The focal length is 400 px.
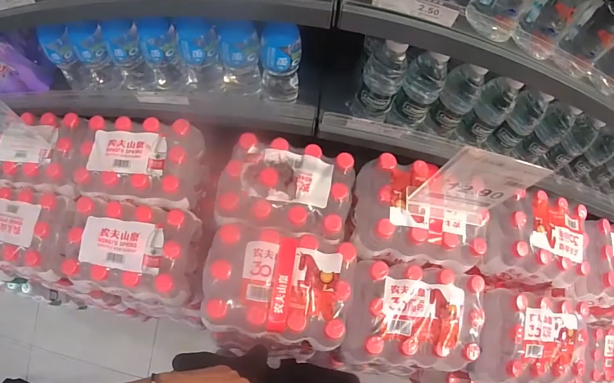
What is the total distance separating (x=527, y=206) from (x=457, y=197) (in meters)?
0.17

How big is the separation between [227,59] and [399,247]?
1.358 ft

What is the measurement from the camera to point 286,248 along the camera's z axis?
23.57 inches

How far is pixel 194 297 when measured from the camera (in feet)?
2.44

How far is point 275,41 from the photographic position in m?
0.56

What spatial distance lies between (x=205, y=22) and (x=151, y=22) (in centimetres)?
8.4

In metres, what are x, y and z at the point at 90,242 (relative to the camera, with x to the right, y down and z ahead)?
(-0.377, 0.079, 0.620)

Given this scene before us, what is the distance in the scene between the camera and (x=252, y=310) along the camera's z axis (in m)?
0.56

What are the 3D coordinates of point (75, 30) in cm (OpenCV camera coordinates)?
(-36.0, -28.9, 54.1)

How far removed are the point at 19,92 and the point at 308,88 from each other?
23.30 inches

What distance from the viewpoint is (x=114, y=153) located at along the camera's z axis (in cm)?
67.7

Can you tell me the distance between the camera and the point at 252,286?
0.57 m

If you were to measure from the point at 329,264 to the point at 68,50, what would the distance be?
1.855 ft

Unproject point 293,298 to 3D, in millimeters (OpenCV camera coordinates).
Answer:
(-19, 156, 573)

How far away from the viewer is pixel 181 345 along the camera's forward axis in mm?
1467

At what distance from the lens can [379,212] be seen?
2.197ft

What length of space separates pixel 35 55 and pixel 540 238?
1.02 metres

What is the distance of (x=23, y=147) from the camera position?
0.67 metres
